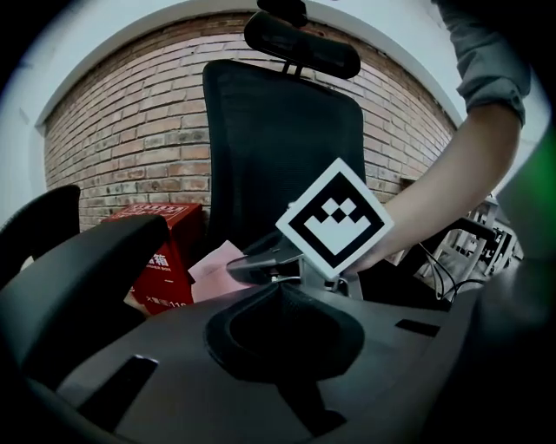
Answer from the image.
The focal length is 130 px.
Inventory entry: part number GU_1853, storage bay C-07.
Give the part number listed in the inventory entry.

The part number is GU_1853.

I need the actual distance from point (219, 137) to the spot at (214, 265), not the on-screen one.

~25.0 cm

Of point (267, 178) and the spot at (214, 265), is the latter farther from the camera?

nope

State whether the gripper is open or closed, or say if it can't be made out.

Whether the gripper is open or closed can't be made out clearly in this photo.

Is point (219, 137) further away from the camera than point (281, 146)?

nope

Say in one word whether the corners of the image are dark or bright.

Dark

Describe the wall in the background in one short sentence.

The wall behind the chair is made of reddish-brown and pale bricks.

